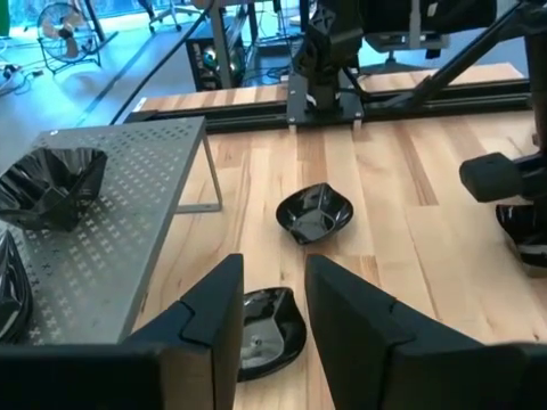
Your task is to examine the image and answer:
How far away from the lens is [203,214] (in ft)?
1.655

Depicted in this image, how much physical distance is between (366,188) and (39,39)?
4.118 m

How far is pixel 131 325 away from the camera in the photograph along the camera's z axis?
232 mm

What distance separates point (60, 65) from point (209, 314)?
433.8 cm

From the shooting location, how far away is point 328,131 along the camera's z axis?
0.633 meters

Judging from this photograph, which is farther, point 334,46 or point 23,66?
point 23,66

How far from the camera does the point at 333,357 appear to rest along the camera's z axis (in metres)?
0.085

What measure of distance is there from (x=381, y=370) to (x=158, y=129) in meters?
0.400

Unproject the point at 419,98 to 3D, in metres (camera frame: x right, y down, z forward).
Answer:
(0.236, -0.173, 0.619)

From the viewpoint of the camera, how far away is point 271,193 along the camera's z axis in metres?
0.524

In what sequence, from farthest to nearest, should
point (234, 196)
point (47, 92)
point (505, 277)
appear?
point (47, 92), point (234, 196), point (505, 277)

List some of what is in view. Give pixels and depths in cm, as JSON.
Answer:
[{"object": "plate", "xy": [268, 330], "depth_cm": 34.5}]

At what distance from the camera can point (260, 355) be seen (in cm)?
32.8

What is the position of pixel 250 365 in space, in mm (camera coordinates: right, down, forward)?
(-21, 141, 322)

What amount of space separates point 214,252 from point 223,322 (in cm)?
39.1

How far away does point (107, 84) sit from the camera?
3.075m

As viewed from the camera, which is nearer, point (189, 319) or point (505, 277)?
point (189, 319)

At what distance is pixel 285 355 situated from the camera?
0.324 metres
